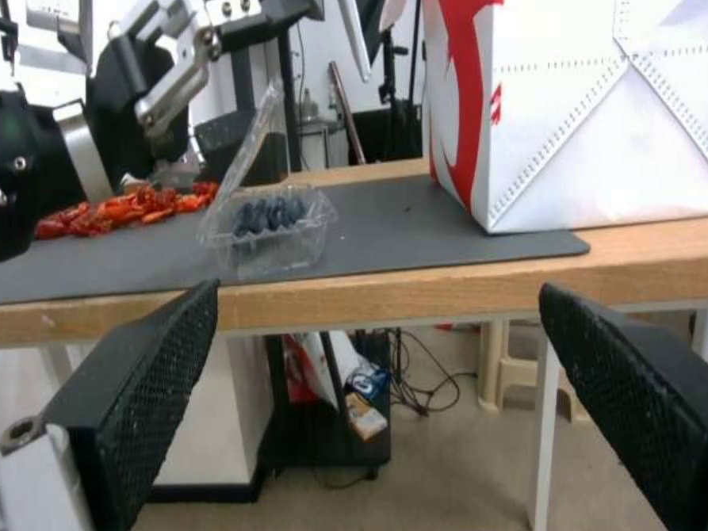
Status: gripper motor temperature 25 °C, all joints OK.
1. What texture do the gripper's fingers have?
The gripper's fingers have a bumpy, grid-like texture.
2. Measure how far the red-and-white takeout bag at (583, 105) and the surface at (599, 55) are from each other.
about 2.7 centimeters
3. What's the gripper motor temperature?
The gripper motor temperature is 25 °C.
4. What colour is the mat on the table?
The mat is dark grey.
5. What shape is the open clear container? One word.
Rectangular
